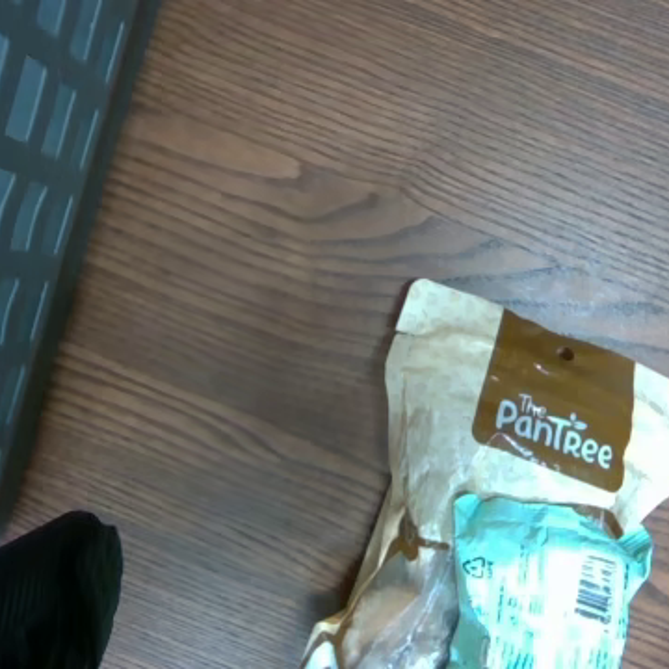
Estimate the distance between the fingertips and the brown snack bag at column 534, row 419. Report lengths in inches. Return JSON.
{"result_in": 6.8}

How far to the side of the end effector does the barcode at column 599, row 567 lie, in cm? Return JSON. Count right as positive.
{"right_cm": 7.9}

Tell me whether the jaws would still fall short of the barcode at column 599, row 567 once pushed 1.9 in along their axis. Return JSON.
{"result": true}

